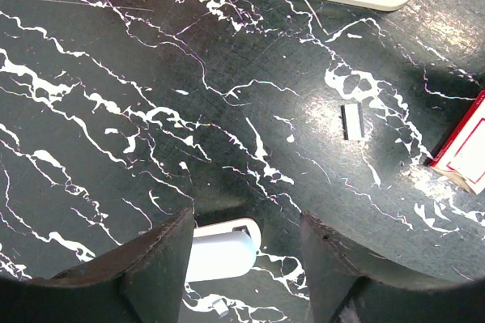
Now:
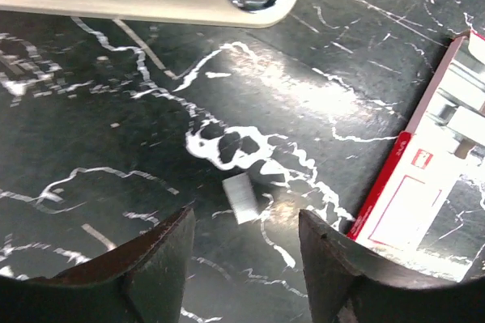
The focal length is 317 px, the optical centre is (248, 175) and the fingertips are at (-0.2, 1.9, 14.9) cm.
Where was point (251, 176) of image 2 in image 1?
[362, 107]
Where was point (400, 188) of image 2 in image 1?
[477, 128]
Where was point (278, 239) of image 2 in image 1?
[372, 159]
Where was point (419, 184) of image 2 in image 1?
out of view
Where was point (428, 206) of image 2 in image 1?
out of view
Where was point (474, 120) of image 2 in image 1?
out of view
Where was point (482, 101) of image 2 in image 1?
out of view
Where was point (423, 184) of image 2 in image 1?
out of view
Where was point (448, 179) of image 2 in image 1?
out of view
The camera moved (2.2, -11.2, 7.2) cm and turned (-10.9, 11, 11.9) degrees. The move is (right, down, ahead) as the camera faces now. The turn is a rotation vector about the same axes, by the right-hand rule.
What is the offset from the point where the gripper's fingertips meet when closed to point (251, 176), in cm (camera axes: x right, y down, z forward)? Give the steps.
Same point in image 1: (362, 107)
Lens distortion: small
Without the rotation = (362, 107) rotated by (10.9, -11, -11.9) degrees = (280, 29)
Disparity in y = 29 - 176 = -147 px
Pixels from centre = 29 - 175 = -146 px
Depth = (focal length * move down - pixels from centre * move ahead) / disparity = (317 * (-11.2) - (-146) * 7.2) / (-147) = (-3550.4 - (-1051.2)) / (-147) = -2499.2 / (-147) = 17.0 cm
Right of the camera = (x - centre x) * depth / focal length = (251 - 248) * 17.0 / 317 = 0.2 cm
Down from the camera = (y - centre y) * depth / focal length = (176 - 175) * 17.0 / 317 = 0.1 cm
From the fingertips = (right, down, depth) - fingertips = (0.2, 0.1, 17.0) - (-0.2, 1.9, 14.9) = (0.4, -1.8, 2.1) cm
Would the fingertips close on that exact spot? no
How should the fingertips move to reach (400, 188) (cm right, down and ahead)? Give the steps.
Same point in image 1: (477, 128)
Lens distortion: small
Without the rotation = (477, 128) rotated by (10.9, -11, -11.9) degrees = (386, 34)
Disparity in y = 34 - 188 = -154 px
Pixels from centre = 34 - 175 = -141 px
Depth = (focal length * move down - pixels from centre * move ahead) / disparity = (317 * (-11.2) - (-141) * 7.2) / (-154) = (-3550.4 - (-1015.2)) / (-154) = -2535.2 / (-154) = 16.5 cm
Right of the camera = (x - centre x) * depth / focal length = (400 - 248) * 16.5 / 317 = 7.9 cm
Down from the camera = (y - centre y) * depth / focal length = (188 - 175) * 16.5 / 317 = 0.7 cm
From the fingertips = (right, down, depth) - fingertips = (7.9, 0.7, 16.5) - (-0.2, 1.9, 14.9) = (8.1, -1.2, 1.6) cm
Would the fingertips close on that exact spot? no
